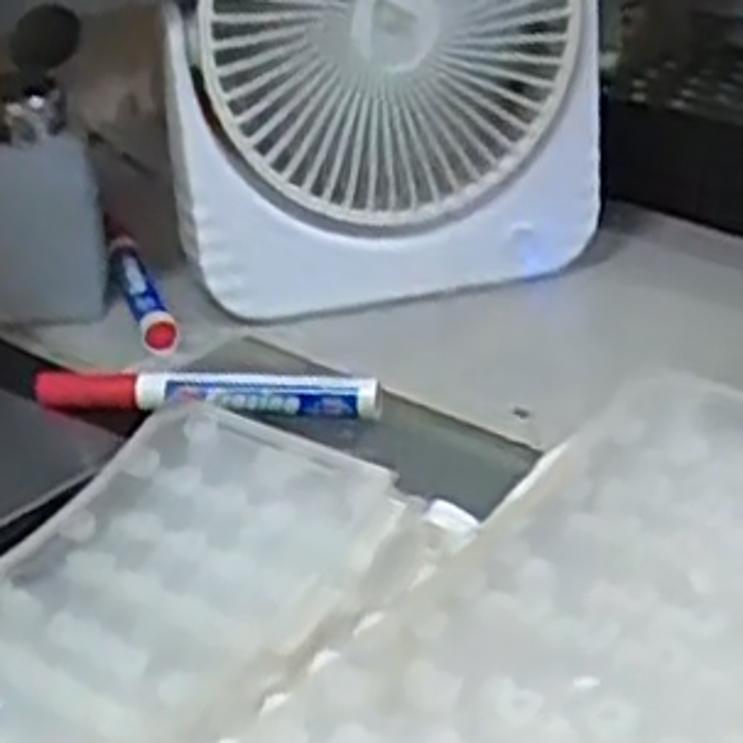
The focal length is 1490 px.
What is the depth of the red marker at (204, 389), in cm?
60.8
